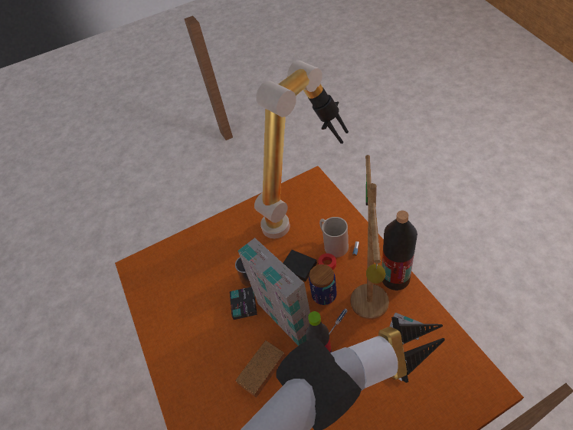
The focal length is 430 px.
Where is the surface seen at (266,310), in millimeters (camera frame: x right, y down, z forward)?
(-58, 289, 1307)

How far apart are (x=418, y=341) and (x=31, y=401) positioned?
6.547 ft

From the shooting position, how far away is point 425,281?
91.03 inches

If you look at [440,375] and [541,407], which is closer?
[541,407]

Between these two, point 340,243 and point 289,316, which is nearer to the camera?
point 289,316

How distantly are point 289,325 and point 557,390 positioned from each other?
0.627 metres

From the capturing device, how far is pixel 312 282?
1.247 m

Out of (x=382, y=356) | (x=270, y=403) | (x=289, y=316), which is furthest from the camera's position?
(x=289, y=316)

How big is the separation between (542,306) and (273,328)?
5.128 feet

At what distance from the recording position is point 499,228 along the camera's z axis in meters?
2.459

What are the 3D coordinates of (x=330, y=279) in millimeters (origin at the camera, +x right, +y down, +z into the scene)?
(126, 185, 1241)

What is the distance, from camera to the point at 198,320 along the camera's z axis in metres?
1.347

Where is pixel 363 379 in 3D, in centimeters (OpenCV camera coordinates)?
(12.8, 27.4, 72.4)

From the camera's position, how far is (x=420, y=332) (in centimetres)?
80.9

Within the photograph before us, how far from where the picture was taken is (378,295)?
1.303 metres

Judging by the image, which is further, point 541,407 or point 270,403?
point 541,407

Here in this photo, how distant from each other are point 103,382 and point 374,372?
190.5cm

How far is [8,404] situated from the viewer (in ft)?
7.209

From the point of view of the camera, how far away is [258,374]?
1187mm

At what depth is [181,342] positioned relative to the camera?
130.9 centimetres

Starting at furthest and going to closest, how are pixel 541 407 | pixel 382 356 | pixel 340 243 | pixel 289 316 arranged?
1. pixel 340 243
2. pixel 289 316
3. pixel 541 407
4. pixel 382 356

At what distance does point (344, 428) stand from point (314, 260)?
49.6cm

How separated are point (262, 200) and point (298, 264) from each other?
0.791ft
